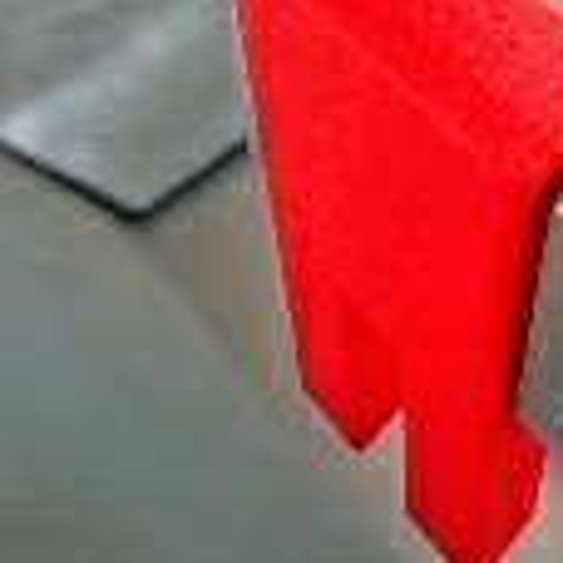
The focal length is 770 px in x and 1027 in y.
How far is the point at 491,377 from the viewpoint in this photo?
12.7 cm

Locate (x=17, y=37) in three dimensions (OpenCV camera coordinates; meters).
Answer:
(-0.163, -0.113, 0.516)

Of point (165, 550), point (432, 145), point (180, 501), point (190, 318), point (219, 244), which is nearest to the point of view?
point (432, 145)

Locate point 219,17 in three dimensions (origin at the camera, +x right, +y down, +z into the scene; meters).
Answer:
(-0.041, -0.137, 0.562)

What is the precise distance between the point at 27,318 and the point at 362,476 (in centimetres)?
17.4

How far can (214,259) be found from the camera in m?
0.505

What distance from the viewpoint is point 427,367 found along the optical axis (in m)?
0.141

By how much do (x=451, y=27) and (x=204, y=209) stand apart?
42.2 cm

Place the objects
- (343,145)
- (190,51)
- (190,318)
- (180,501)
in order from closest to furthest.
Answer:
(343,145) < (180,501) < (190,318) < (190,51)

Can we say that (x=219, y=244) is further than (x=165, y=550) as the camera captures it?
Yes

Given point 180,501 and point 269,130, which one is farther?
point 180,501

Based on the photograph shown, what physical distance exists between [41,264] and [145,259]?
100 millimetres

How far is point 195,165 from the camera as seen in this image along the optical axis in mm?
542

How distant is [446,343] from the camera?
0.131 m

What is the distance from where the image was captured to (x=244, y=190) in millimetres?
537

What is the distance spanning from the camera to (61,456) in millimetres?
288

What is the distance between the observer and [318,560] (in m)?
0.323

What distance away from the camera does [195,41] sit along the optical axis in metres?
0.554

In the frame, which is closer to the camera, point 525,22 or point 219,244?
point 525,22

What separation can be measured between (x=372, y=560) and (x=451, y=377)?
8.99 inches

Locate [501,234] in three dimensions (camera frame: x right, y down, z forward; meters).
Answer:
(0.031, -0.005, 0.107)

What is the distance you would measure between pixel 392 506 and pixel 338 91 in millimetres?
291

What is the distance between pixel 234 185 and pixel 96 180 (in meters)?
0.089
